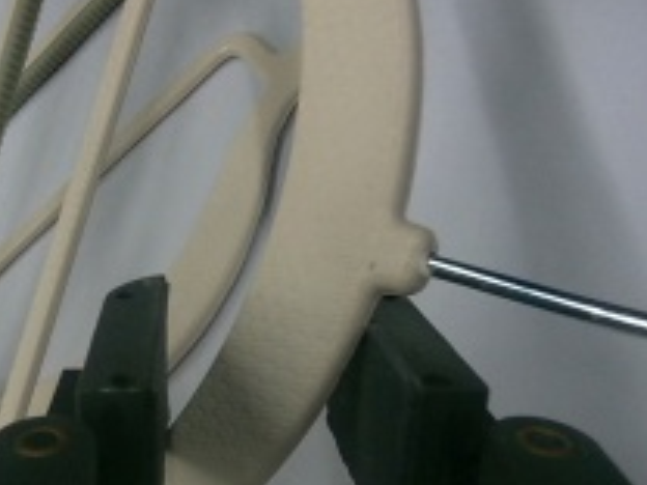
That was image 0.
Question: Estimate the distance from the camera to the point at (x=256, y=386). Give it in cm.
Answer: around 9.1 cm

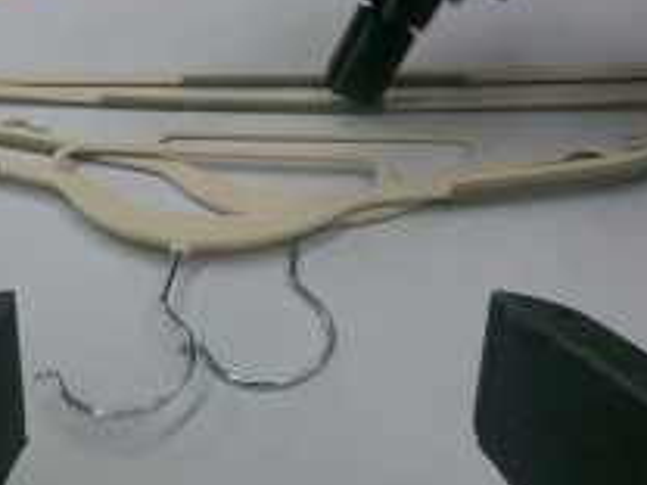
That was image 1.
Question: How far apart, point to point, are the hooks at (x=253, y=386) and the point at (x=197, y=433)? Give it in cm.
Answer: around 2.5 cm

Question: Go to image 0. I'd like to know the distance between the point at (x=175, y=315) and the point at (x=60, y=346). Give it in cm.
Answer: around 3.8 cm

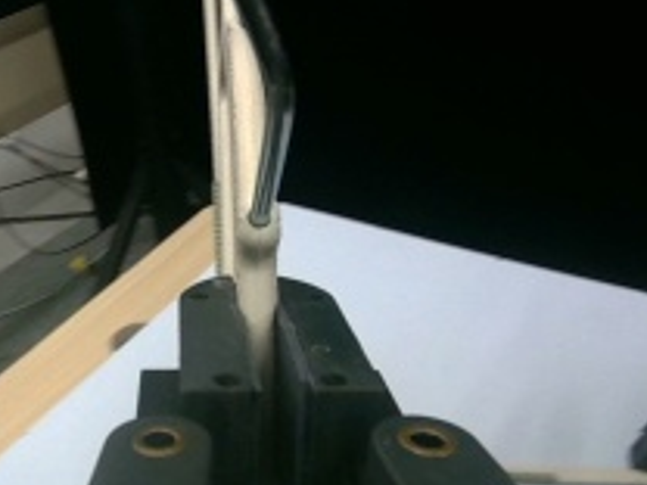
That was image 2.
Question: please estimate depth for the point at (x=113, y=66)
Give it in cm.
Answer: around 141.4 cm

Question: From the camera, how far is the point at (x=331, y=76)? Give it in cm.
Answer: around 112.1 cm

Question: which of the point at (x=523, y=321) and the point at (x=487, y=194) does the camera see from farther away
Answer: the point at (x=487, y=194)

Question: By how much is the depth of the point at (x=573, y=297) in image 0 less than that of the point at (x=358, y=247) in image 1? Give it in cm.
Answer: 14.1 cm

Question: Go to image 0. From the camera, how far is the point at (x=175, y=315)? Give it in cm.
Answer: around 16.3 cm

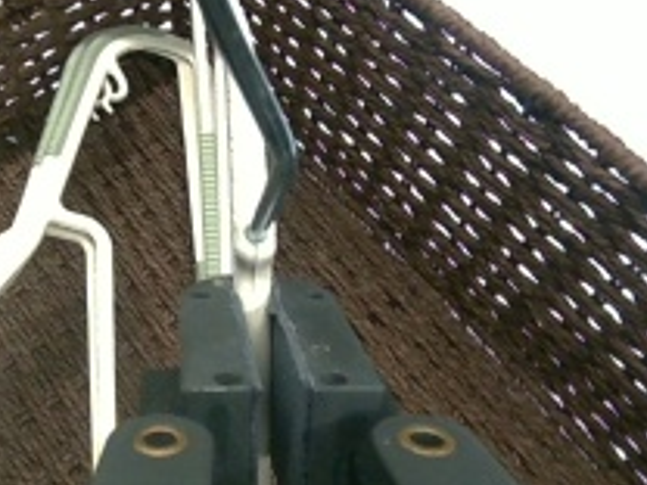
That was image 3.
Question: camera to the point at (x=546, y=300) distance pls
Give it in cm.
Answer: around 26.2 cm

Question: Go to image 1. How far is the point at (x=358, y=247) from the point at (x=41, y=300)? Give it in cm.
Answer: around 12.8 cm

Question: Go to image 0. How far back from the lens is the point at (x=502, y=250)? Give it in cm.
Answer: around 14.5 cm

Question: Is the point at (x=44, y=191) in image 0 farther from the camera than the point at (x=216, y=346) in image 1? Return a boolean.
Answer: false

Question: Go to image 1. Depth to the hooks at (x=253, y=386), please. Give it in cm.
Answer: around 22.3 cm

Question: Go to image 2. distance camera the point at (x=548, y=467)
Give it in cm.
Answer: around 49.0 cm

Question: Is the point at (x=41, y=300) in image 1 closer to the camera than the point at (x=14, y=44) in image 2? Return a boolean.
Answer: true

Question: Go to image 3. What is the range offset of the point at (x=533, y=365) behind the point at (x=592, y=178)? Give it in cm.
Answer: around 6.3 cm

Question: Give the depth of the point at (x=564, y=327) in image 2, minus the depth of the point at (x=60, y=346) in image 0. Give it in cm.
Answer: 43.2 cm

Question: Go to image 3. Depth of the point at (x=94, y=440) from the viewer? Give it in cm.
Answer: around 24.3 cm

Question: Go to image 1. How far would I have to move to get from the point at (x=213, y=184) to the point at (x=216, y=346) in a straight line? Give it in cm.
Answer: around 9.3 cm

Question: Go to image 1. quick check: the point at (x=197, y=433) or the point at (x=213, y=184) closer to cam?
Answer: the point at (x=197, y=433)

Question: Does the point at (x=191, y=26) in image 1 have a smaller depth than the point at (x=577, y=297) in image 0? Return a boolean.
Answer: false

